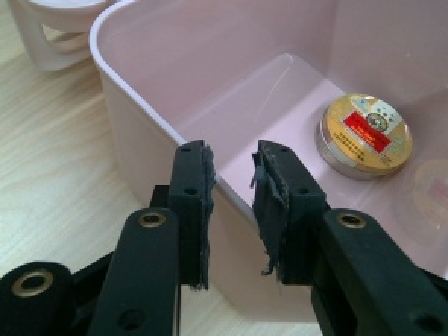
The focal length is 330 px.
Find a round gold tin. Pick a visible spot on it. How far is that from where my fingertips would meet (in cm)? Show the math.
Where the fingertips would meet: pixel (231, 175), depth: about 11.4 cm
Round gold tin: pixel (363, 136), depth: about 25.0 cm
Forward = object depth - fingertip depth = 25.0 - 11.4 = 13.6 cm
Right of the fingertips: about 11.3 cm
Down from the fingertips: about -2.1 cm
Total distance = sqrt(forward^2 + right^2 + down^2) = sqrt(13.6^2 + 11.3^2 + (-2.1)^2) = 17.8 cm
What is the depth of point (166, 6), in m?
0.165
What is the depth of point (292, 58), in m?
0.314
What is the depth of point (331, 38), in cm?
28.3
